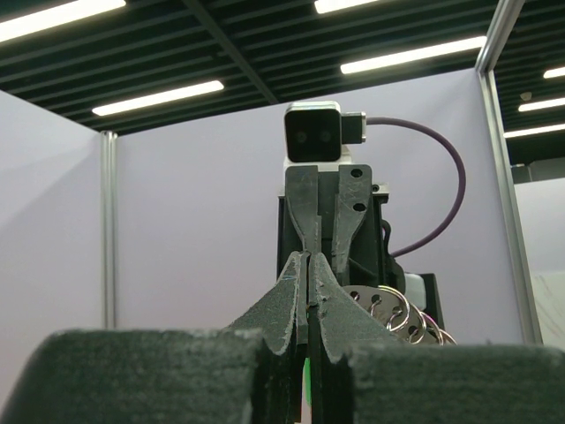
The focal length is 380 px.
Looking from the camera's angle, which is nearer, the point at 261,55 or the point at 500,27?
the point at 500,27

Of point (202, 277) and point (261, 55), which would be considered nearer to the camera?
point (202, 277)

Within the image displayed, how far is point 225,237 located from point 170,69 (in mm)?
2327

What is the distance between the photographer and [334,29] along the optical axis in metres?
2.509

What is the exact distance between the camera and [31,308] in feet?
2.805

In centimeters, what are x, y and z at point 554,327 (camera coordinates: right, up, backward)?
(248.6, -105.3, -327.1)

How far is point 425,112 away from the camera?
88.0cm

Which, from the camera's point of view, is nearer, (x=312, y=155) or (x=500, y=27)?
(x=312, y=155)

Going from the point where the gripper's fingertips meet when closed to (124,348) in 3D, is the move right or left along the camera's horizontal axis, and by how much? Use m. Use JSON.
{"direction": "left", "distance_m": 0.024}

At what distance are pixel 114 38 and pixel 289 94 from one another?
1299 mm

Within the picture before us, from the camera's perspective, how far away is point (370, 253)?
238 mm

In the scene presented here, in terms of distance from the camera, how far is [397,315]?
0.227 metres

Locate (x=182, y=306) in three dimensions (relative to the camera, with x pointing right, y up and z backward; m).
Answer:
(-0.256, -0.243, -1.002)

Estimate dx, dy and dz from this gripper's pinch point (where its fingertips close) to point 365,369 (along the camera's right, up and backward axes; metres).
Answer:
(-0.002, 0.004, 0.115)

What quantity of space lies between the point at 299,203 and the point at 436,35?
2.864 metres

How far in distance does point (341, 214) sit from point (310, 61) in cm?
282.2

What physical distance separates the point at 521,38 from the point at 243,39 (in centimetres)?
220.9

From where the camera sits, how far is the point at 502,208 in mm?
800

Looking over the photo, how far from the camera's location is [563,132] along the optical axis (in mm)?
4645

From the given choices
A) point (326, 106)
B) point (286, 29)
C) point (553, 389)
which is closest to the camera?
point (553, 389)

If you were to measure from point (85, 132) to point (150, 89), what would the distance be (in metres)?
2.216

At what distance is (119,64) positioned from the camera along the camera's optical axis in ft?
9.062

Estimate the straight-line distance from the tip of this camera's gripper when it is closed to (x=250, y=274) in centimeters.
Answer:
82.4

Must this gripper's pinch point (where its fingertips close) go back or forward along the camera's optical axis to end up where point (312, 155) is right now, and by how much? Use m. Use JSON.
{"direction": "forward", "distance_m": 0.145}

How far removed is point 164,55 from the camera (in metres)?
2.689

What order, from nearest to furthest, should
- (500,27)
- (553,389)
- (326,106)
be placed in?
(553,389)
(326,106)
(500,27)

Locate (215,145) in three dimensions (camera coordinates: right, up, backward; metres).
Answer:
(-0.173, 0.176, -1.023)
